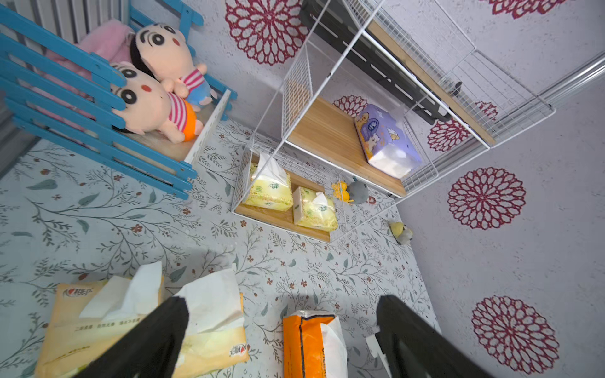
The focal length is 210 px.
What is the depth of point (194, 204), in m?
0.459
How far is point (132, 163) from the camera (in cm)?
39.5
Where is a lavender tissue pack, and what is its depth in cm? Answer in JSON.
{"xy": [391, 154], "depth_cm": 40.9}
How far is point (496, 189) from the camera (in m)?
0.725
